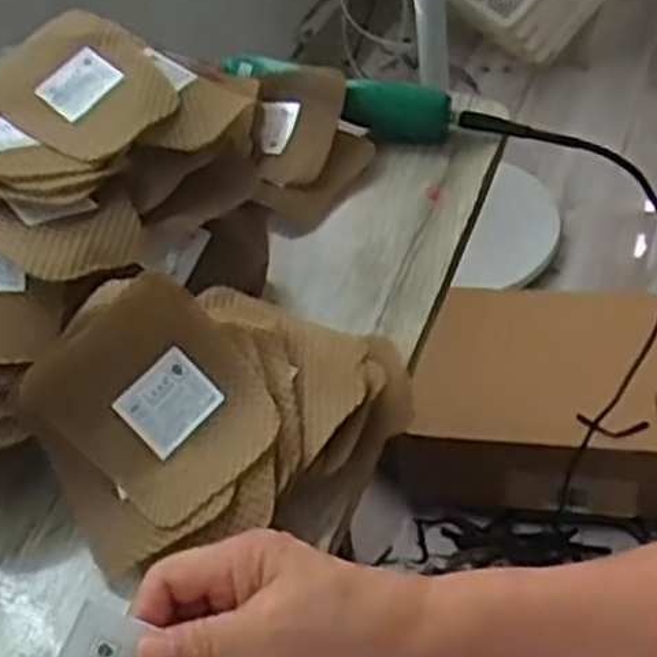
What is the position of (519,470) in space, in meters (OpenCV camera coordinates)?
(0.214, 0.159, 1.088)

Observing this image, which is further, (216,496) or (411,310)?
(411,310)

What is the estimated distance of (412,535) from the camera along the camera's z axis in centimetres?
112.9

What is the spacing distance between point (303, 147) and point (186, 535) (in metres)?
0.35

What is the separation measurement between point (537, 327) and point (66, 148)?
75.4 centimetres

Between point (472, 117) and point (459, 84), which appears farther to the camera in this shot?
point (459, 84)

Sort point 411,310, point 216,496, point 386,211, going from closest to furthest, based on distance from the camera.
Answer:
point 216,496
point 411,310
point 386,211

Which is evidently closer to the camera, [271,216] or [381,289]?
[381,289]

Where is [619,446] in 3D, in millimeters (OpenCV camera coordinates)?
(318, 129, 1052)

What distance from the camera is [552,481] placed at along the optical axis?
42.63 inches

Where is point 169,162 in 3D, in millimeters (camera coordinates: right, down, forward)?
(-100, -105, 611)

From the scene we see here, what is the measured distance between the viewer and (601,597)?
39.8 centimetres

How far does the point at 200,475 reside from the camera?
50.4 centimetres

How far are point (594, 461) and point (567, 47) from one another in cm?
94.2

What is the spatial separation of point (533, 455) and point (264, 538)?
702 mm

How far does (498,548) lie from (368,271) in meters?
0.54

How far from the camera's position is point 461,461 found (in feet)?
3.63

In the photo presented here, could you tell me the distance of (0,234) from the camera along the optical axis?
0.55 meters

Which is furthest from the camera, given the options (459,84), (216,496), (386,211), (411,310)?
(459,84)

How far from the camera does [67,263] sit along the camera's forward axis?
21.32 inches

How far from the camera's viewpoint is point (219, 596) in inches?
16.81

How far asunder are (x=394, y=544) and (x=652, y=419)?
1.059ft

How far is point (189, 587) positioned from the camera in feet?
1.40
